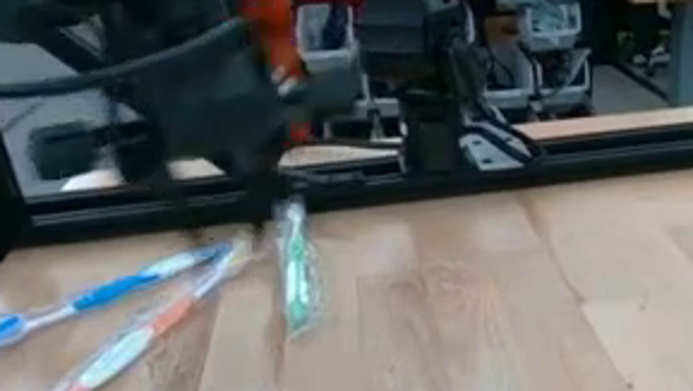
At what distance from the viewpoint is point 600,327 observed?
45.1cm

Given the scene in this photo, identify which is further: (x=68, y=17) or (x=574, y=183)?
(x=574, y=183)

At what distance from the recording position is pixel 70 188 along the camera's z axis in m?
0.765

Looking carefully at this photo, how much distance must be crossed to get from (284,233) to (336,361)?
18.8 centimetres

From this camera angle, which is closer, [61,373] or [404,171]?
[61,373]

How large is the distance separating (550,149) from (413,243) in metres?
0.196

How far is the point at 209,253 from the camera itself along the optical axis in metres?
0.625

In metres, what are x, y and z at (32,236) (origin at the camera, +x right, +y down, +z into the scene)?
(-0.251, 0.036, 0.687)

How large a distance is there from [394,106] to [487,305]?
27.3 cm

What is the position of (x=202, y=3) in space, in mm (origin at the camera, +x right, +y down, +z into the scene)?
(-72, -98, 438)

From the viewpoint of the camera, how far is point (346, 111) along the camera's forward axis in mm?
479

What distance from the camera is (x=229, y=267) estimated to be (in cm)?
59.9

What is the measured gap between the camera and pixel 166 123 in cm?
42.8

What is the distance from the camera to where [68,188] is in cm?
76.6

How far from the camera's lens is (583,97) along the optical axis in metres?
2.287

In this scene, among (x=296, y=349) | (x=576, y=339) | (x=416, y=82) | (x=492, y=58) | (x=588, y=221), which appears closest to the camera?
(x=576, y=339)

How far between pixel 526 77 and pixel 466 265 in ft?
6.009

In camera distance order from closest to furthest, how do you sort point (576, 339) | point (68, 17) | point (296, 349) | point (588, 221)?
1. point (68, 17)
2. point (576, 339)
3. point (296, 349)
4. point (588, 221)

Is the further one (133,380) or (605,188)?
(605,188)

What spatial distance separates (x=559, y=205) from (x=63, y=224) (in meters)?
0.409

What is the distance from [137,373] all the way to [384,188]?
276 millimetres

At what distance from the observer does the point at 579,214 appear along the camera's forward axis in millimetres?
611

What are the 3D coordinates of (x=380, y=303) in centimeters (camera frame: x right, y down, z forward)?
(2.4, 7.2, 51.9)
